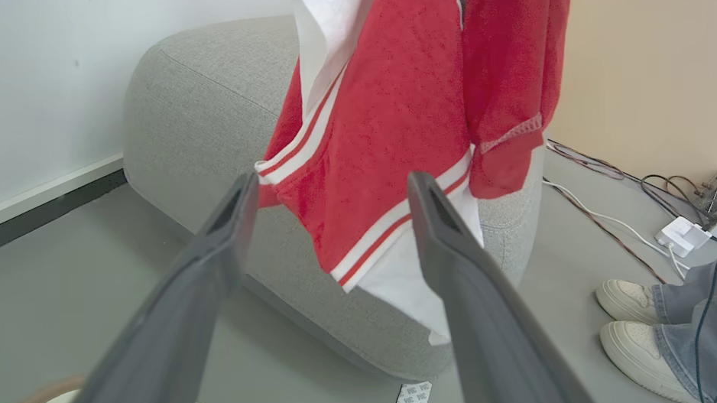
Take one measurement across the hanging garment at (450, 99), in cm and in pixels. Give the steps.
Physical span ≈ 13.6 cm
Endpoints: (296, 67), (551, 120)
Span in pixels = √((551 - 296)² + (120 - 67)²) = 260 px
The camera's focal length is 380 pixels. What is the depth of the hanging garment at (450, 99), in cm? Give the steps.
Distance from the camera = focal length · physical span / span in pixels = 380 · 13.6 / 260 = 19.9 cm
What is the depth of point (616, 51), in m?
1.177
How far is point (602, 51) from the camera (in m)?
1.197
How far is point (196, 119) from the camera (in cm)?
44.6
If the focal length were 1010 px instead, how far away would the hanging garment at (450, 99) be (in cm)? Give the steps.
Distance from the camera = focal length · physical span / span in pixels = 1010 · 13.6 / 260 = 52.8 cm
